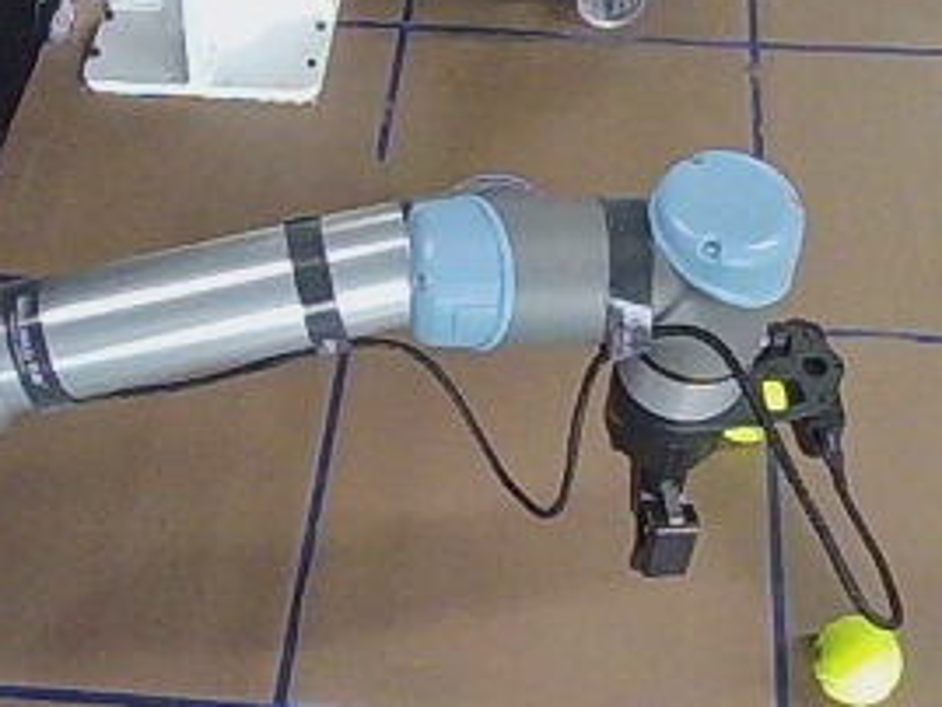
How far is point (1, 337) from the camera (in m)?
0.723
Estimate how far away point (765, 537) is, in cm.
111.1
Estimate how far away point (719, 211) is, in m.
0.617
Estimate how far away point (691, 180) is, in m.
0.627
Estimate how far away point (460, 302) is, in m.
0.624
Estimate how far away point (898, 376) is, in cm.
120.6
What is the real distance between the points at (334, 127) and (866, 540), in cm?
69.8
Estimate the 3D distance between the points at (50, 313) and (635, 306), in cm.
33.6
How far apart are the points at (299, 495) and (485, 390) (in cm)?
19.4
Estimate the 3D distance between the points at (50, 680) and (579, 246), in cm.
65.6
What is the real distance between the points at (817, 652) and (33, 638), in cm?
63.5
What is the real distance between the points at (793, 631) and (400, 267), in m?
0.510
